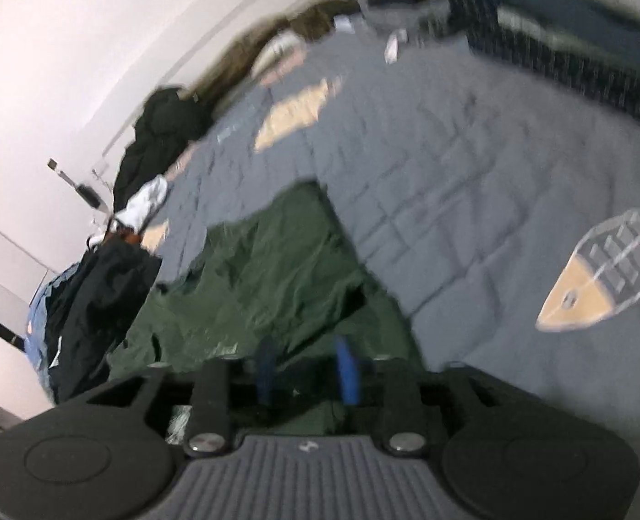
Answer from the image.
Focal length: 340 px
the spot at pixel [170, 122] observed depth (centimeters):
118.6
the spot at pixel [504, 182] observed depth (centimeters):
24.4
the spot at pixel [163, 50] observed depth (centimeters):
130.0
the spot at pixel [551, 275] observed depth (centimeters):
18.1
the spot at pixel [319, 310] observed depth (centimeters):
28.1
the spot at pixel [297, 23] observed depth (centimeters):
110.1
